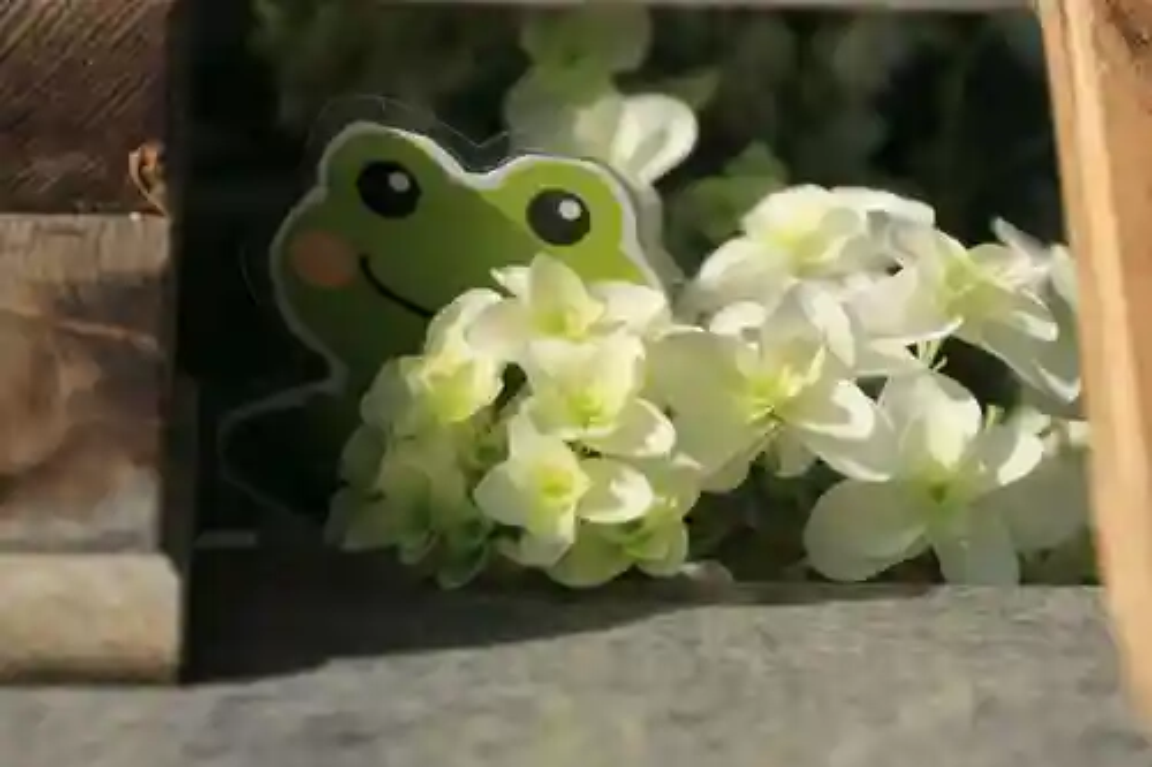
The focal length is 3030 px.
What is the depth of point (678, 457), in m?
0.443
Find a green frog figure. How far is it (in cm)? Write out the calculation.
Pixel: (408, 275)
Opposite edges: (220, 436), (584, 160)
Apparent size = sqrt((584 - 220)^2 + (436 - 160)^2) = 457 px
Real size ≈ 7.0 cm
Depth = focal length * real size / apparent size = 3030 * 7.0 / 457 = 46.4 cm
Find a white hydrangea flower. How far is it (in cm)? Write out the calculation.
Pixel: (936, 494)
Opposite edges: (807, 547), (1042, 450)
Apparent size = sqrt((1042 - 807)^2 + (547 - 450)^2) = 254 px
Real size ≈ 3.8 cm
Depth = focal length * real size / apparent size = 3030 * 3.8 / 254 = 45.3 cm
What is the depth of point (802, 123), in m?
0.494
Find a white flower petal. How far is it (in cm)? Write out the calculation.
Pixel: (862, 530)
Opposite edges: (805, 549), (918, 512)
Apparent size = sqrt((918 - 805)^2 + (549 - 512)^2) = 119 px
Real size ≈ 1.8 cm
Depth = focal length * real size / apparent size = 3030 * 1.8 / 119 = 45.8 cm
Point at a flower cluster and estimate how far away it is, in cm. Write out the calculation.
Pixel: (733, 401)
Opposite edges: (346, 457), (1072, 367)
Apparent size = sqrt((1072 - 346)^2 + (457 - 367)^2) = 732 px
Real size ≈ 10.9 cm
Depth = focal length * real size / apparent size = 3030 * 10.9 / 732 = 45.1 cm
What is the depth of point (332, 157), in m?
0.463
